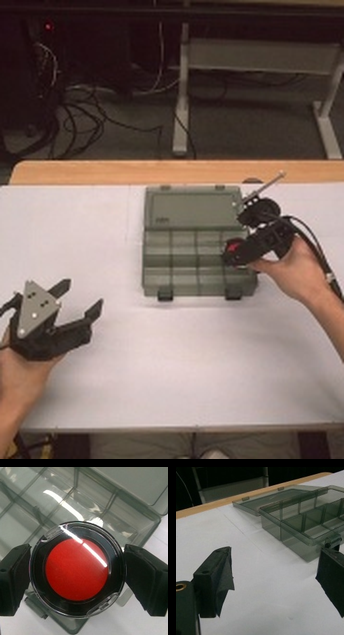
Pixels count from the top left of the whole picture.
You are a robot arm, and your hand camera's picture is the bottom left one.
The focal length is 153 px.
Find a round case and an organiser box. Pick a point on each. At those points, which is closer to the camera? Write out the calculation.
Round case: at (77, 569), depth ≈ 8.5 cm
Organiser box: at (21, 512), depth ≈ 18.6 cm
Compare the depths: 8.5 < 18.6
Closer to the camera: round case
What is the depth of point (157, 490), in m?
0.18
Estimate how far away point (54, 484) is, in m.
0.19
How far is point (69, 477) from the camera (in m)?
0.19
